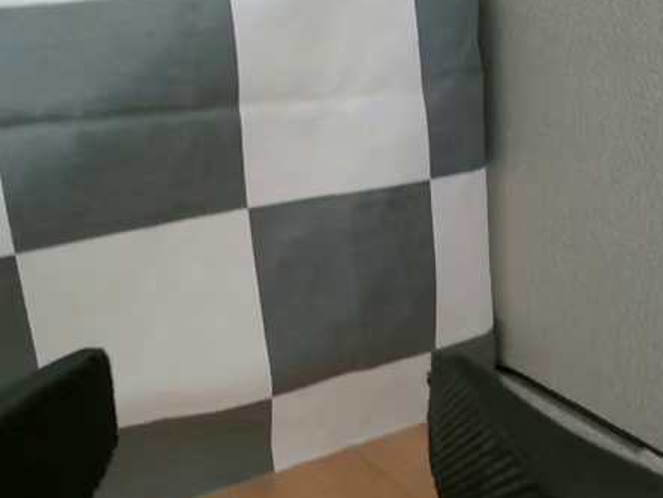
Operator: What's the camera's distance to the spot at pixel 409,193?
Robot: 48.1cm, roughly.
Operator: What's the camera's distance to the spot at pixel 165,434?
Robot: 45.8cm, roughly.
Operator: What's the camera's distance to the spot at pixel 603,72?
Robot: 40.5cm, roughly.
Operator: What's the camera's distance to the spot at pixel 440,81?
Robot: 47.0cm, roughly.
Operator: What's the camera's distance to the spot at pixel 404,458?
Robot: 52.7cm, roughly.
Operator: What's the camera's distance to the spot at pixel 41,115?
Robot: 35.5cm, roughly.
